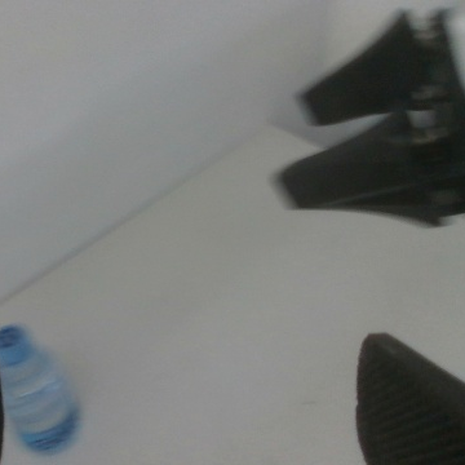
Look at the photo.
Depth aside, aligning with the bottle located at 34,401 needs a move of 117 mm left and 264 mm down.
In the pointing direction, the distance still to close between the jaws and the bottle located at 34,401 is 335 mm.
